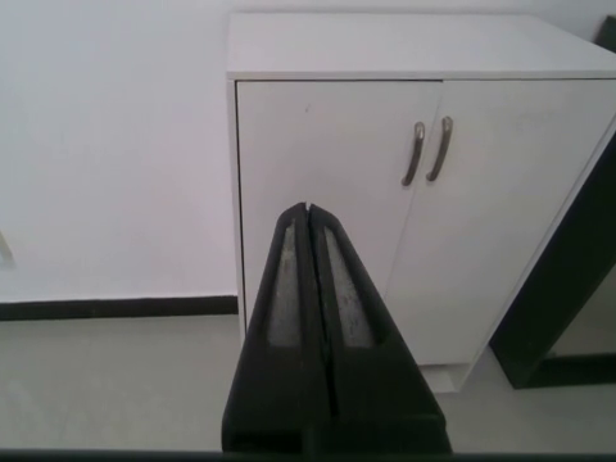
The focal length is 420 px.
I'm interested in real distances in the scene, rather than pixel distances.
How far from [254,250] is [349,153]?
0.195 metres

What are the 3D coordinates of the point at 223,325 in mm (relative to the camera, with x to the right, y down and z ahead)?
(-218, 243, 1072)

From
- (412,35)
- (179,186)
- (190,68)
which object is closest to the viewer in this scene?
(412,35)

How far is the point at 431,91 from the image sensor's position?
1.611 ft

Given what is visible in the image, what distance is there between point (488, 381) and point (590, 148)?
0.661 m

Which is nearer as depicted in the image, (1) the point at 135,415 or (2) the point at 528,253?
(2) the point at 528,253

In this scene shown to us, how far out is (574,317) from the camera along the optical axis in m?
0.833

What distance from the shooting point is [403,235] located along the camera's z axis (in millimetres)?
638

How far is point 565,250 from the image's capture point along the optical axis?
848 millimetres

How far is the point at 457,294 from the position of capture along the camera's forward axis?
75.6 centimetres

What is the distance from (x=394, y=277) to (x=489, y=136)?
0.856ft

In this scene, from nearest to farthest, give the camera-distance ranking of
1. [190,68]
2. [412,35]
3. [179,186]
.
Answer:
[412,35], [190,68], [179,186]

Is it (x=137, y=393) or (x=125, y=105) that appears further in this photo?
(x=137, y=393)

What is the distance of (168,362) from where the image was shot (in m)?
0.984

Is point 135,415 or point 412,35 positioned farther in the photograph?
point 135,415

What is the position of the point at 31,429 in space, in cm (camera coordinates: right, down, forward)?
(-59.2, 42.5, 84.6)

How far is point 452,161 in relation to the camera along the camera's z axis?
0.565 m

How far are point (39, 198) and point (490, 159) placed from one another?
2.677ft

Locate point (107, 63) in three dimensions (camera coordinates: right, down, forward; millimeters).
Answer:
(-332, -277, 672)

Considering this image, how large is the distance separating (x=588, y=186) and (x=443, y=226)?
340 millimetres

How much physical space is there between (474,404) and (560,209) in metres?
0.557

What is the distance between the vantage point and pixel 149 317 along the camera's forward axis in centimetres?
106.5

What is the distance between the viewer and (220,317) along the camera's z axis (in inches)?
42.77
